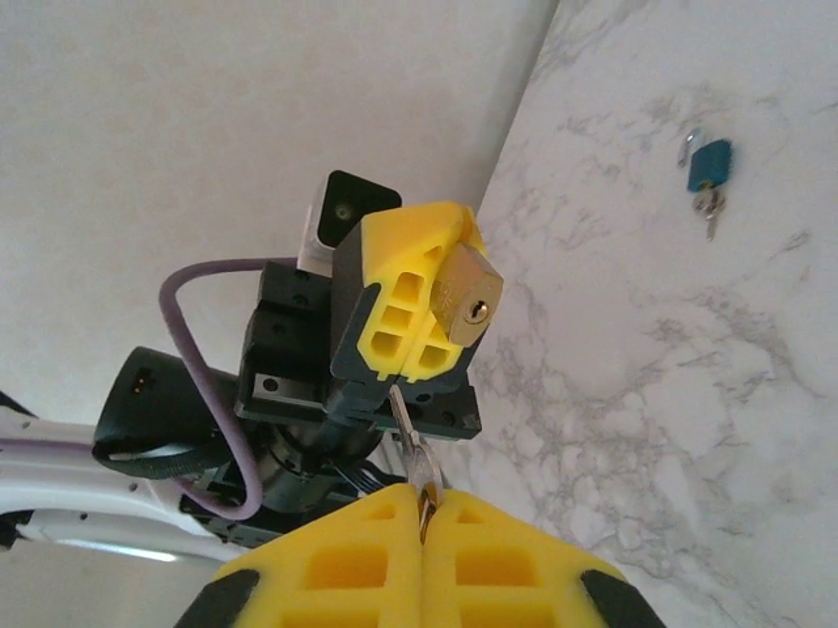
**Let's figure out how wide the blue padlock at pixel 711,160 is.
A: 1.0 centimetres
B: 2.2 centimetres**
B

